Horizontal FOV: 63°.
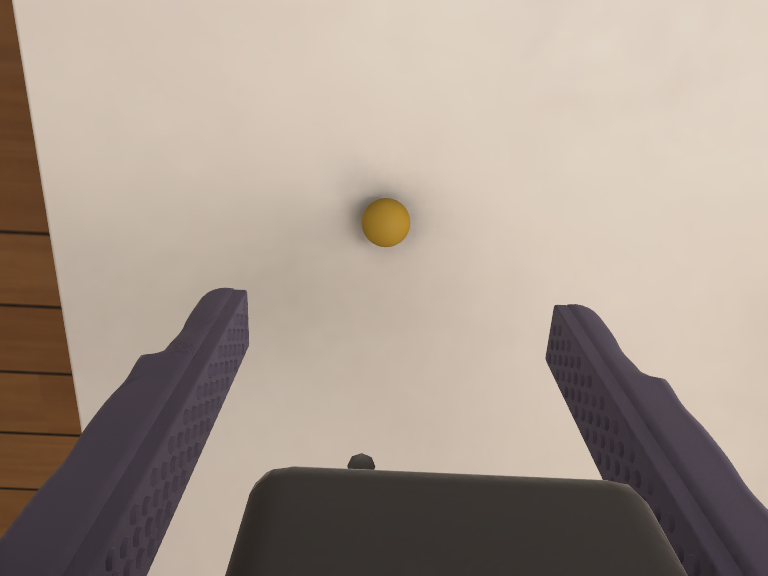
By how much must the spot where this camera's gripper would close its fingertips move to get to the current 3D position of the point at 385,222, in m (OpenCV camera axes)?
(-0.004, -0.036, 0.077)

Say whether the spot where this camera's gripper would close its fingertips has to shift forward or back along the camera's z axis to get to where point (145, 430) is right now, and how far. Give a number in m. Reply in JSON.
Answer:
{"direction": "back", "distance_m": 0.064}

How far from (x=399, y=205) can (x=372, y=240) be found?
0.70 inches

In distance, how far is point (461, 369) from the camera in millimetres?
292

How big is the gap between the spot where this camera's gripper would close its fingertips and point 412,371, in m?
0.128

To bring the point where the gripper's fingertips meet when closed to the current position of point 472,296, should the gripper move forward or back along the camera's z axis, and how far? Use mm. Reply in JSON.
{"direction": "forward", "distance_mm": 109}

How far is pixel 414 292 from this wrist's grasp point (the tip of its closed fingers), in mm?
109

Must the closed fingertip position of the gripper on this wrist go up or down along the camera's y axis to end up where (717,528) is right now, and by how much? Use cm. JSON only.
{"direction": "down", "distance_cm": 2.5}

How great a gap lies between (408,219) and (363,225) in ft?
0.060

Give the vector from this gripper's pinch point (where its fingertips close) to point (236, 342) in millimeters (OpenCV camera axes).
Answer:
(-41, 4, -14)

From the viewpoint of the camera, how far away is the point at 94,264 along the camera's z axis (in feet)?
0.895

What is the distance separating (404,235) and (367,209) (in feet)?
0.060

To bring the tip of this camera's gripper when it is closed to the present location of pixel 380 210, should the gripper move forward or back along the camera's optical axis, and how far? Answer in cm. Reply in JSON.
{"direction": "forward", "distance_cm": 7.8}

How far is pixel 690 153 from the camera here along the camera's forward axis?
0.253m

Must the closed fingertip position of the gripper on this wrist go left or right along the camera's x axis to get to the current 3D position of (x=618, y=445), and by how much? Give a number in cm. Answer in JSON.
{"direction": "right", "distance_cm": 4.0}

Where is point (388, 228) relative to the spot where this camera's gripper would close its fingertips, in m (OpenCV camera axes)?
(-0.002, -0.033, 0.077)

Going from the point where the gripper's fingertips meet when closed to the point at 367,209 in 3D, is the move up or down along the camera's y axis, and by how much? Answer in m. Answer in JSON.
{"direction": "up", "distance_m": 0.041}

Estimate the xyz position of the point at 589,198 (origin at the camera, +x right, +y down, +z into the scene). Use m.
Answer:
(0.086, -0.037, 0.260)

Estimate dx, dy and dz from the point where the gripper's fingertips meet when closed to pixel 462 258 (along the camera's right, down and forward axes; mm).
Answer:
(30, -23, 103)

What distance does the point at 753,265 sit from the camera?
0.271 m
